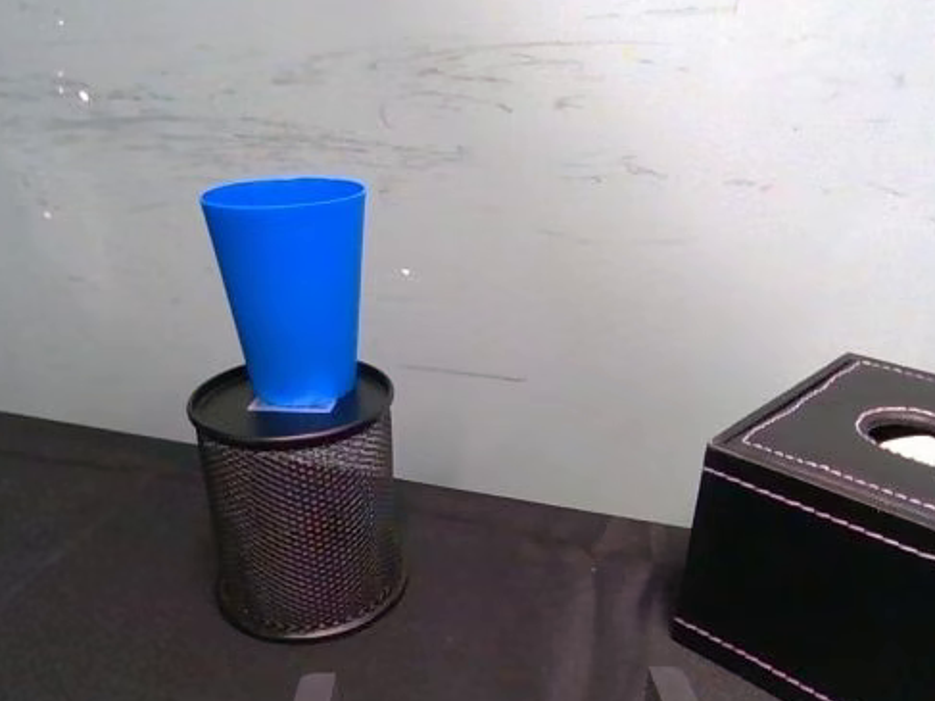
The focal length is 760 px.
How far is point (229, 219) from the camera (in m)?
0.27
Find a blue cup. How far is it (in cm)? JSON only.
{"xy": [287, 283], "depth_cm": 27.8}
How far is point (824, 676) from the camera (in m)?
0.27
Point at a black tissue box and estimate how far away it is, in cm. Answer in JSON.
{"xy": [880, 567], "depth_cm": 24.3}
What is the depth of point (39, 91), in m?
0.72
